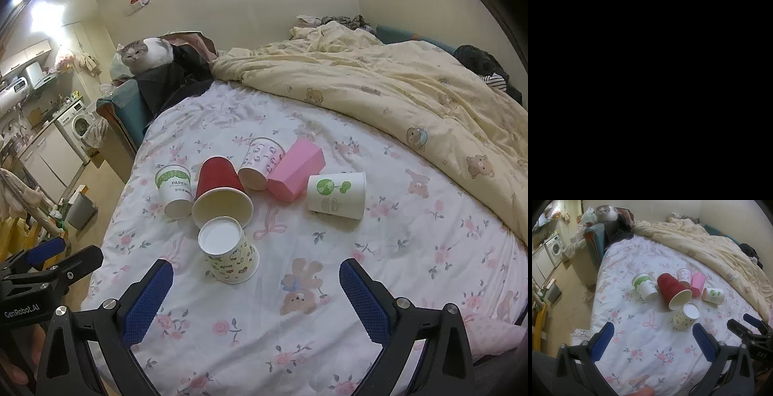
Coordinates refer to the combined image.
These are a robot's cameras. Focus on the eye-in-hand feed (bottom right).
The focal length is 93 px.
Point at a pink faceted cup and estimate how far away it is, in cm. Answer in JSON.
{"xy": [697, 283], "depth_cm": 32.7}
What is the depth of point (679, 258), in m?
0.518
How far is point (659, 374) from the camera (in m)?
0.170
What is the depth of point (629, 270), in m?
0.397
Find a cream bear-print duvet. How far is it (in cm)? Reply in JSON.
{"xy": [720, 245], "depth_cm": 61.2}
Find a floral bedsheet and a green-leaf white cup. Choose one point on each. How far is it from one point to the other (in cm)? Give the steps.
Floral bedsheet: at (649, 350), depth ≈ 21.4 cm
Green-leaf white cup: at (645, 286), depth ≈ 28.4 cm
Offset in the image plane ≈ 17.3 cm
Depth offset = 28.4 - 21.4 = 7.0 cm
Total distance = sqrt(offset in the image plane^2 + depth offset^2) = sqrt(17.3^2 + 7.0^2) = 18.7 cm
